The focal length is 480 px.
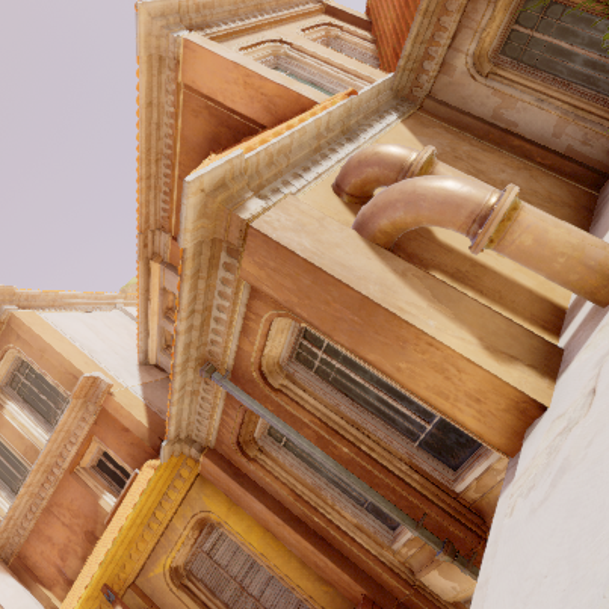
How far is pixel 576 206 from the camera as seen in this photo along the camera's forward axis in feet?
23.9

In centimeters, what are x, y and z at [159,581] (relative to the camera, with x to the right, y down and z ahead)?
(-281, 519, 972)

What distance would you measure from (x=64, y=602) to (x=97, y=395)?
5.07 metres

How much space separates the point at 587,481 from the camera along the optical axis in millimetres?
3026

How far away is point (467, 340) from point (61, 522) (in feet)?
41.3

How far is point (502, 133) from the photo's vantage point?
319 inches

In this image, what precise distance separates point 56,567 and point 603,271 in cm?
1433

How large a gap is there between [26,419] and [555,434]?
1356 cm

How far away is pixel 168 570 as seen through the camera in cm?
967

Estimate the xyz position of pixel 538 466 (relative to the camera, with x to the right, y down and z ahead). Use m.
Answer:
(1.72, 1.16, 3.85)

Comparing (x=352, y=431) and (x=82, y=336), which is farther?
(x=82, y=336)

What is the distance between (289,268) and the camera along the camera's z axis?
5059 mm

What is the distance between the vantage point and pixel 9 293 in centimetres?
1343

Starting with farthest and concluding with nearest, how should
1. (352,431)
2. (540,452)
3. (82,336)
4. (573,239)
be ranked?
(82,336) → (352,431) → (573,239) → (540,452)

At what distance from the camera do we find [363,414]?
22.2ft

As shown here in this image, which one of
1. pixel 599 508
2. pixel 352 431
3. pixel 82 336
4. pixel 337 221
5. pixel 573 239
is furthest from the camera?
pixel 82 336

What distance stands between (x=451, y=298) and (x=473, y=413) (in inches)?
43.5

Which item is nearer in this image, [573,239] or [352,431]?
[573,239]

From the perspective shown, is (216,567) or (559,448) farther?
(216,567)

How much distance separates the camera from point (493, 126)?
26.6 feet

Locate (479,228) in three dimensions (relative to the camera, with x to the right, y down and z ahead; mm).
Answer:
(1603, -724, 4508)

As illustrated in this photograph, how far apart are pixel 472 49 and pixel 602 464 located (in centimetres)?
704

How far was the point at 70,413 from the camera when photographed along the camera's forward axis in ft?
40.6
